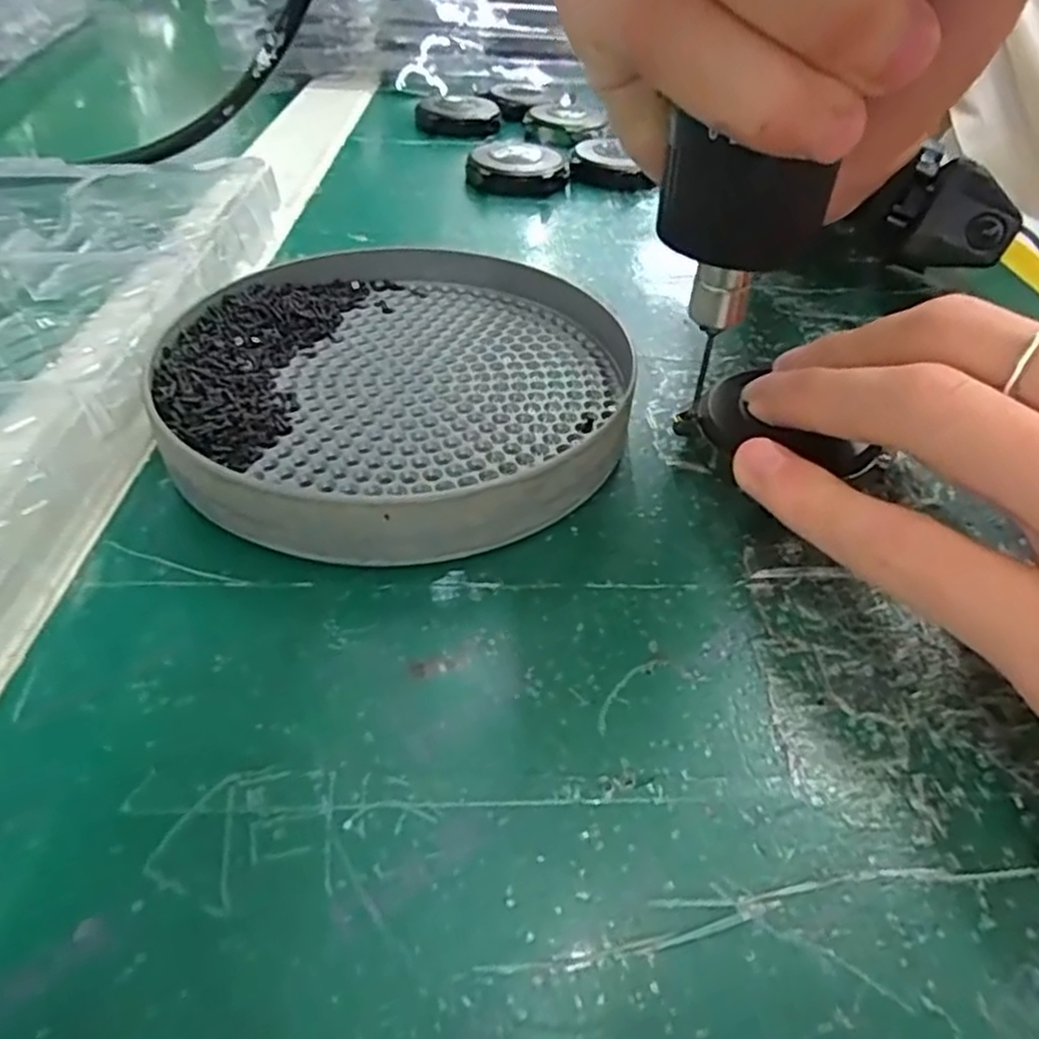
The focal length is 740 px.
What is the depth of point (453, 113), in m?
0.387
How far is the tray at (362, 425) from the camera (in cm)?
18.7
